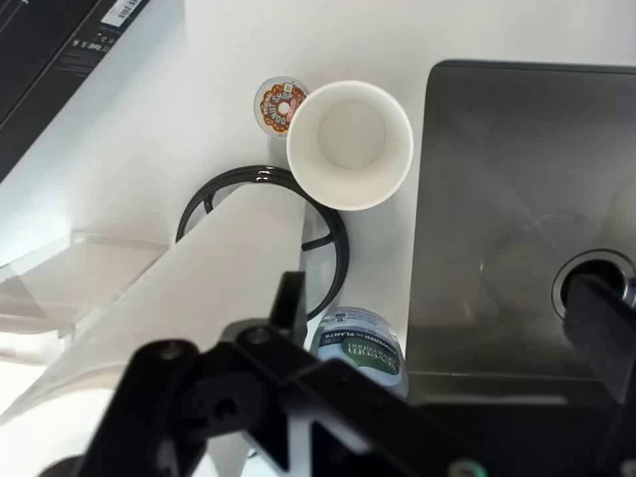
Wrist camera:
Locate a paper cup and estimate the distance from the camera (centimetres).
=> (350, 146), 44.7 cm
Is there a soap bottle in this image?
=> yes
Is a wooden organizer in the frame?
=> no
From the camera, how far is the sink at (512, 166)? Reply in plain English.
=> Along the camera's viewing axis, the sink at (512, 166) is 61.9 cm out.
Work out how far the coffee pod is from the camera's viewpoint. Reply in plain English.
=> From the lens, the coffee pod is about 40.4 cm away.
